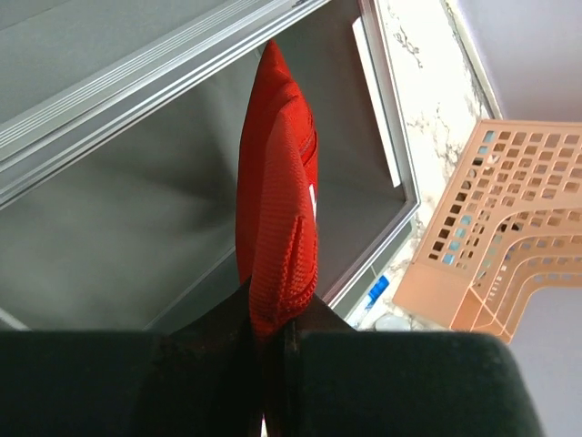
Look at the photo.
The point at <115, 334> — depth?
0.033 meters

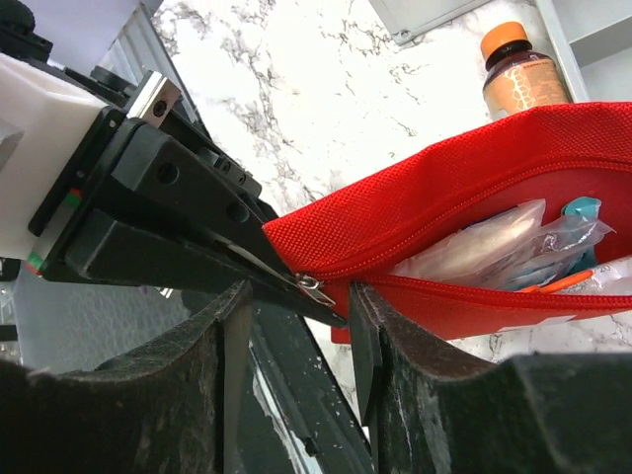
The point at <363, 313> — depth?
0.108 meters

